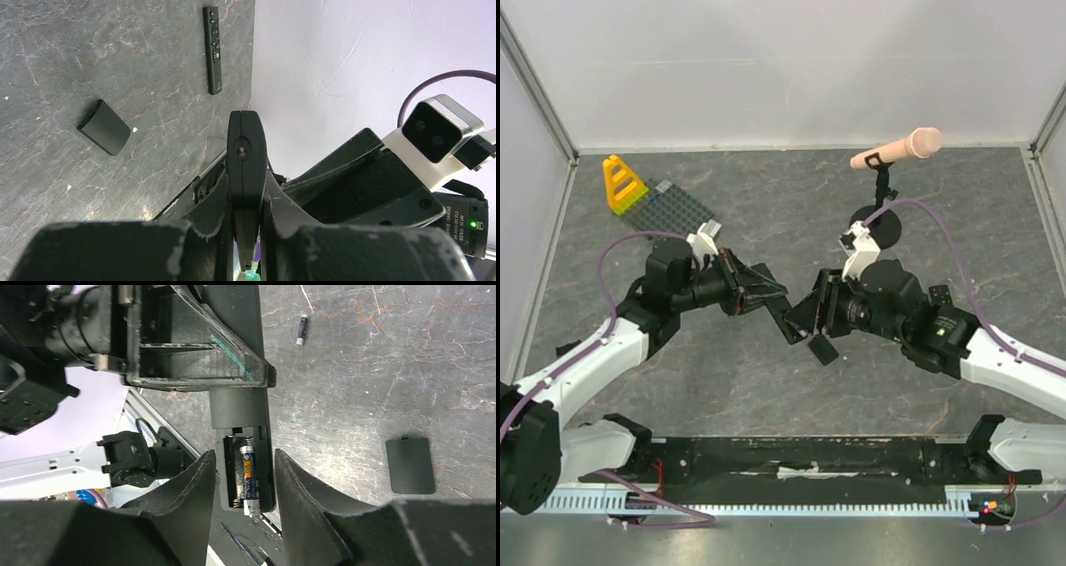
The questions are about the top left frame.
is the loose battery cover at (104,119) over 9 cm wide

No.

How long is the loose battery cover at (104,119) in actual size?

About 5.5 cm.

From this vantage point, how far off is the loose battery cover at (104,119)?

About 26.2 cm.

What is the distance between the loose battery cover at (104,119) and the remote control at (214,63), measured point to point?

About 24.8 cm.

